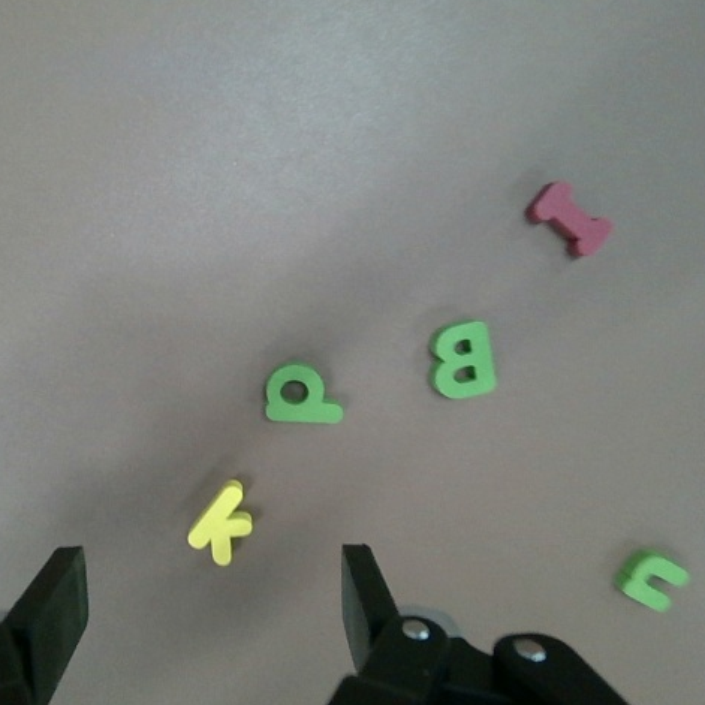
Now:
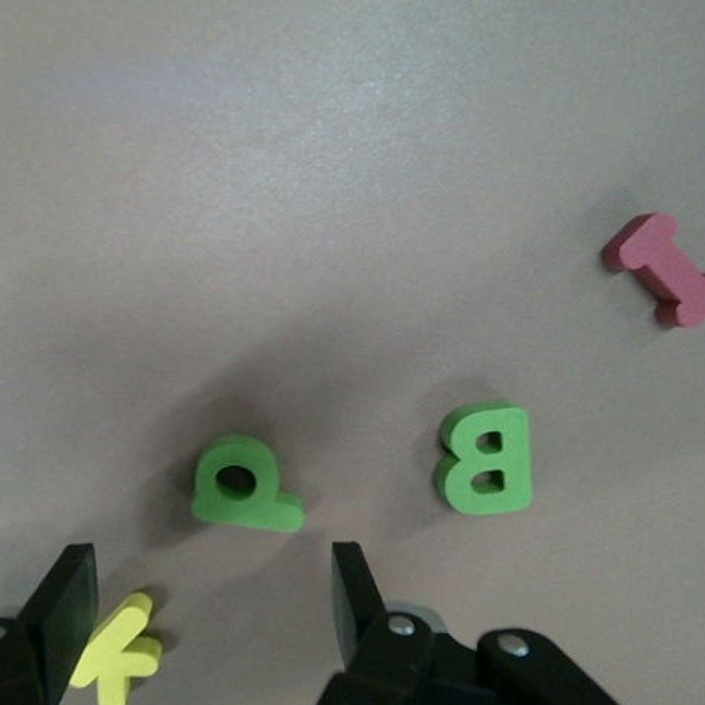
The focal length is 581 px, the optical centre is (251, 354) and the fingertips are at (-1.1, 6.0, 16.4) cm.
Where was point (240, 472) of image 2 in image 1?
[297, 384]
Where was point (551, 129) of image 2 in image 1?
[477, 119]
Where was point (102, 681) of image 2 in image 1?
[214, 542]
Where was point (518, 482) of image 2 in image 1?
[485, 373]
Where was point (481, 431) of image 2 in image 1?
[456, 340]
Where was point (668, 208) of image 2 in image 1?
[566, 177]
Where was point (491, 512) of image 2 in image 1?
[469, 395]
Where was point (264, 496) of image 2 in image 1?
[314, 399]
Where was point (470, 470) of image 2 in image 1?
[452, 368]
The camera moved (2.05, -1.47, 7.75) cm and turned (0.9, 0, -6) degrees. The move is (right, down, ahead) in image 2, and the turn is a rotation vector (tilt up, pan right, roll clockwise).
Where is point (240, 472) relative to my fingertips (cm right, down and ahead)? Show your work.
In image 1: (297, 384)
Lens distortion: small
Without the rotation = (297, 384) rotated by (-0.9, 0, 6) degrees = (293, 398)
Disparity in y = 398 - 472 = -74 px
Pixels from centre = 398 - 354 = 44 px
Depth = (focal length · move down - pixels from centre · move ahead) / disparity = (581 · (-1.47) - 44 · 7.75) / (-74) = (-854.07 - 341) / (-74) = -1195.07 / (-74) = 16.1 cm
Right of the camera = (x - centre x) · depth / focal length = (240 - 251) · 16.1 / 581 = -0.3 cm
Down from the camera = (y - centre y) · depth / focal length = (472 - 354) · 16.1 / 581 = 3.3 cm
From the fingertips = (right, down, depth) - fingertips = (-0.3, 3.3, 16.1) - (-1.1, 6.0, 16.4) = (0.8, -2.7, -0.3) cm
Between the fingers? no
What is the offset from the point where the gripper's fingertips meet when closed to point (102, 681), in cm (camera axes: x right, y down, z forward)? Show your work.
In image 1: (214, 542)
Lens distortion: small
Without the rotation = (214, 542) rotated by (-0.9, 0, 6) degrees = (194, 547)
Disparity in y = 547 - 681 = -134 px
Pixels from centre = 547 - 354 = 193 px
Depth = (focal length · move down - pixels from centre · move ahead) / disparity = (581 · (-1.47) - 193 · 7.75) / (-134) = (-854.07 - 1495.75) / (-134) = -2349.82 / (-134) = 17.5 cm
Right of the camera ≈ -4.5 cm
Down from the camera ≈ 10.0 cm
From the fingertips = (right, down, depth) - fingertips = (-4.5, 10.0, 17.5) - (-1.1, 6.0, 16.4) = (-3.4, 4.0, 1.1) cm
Between the fingers? no
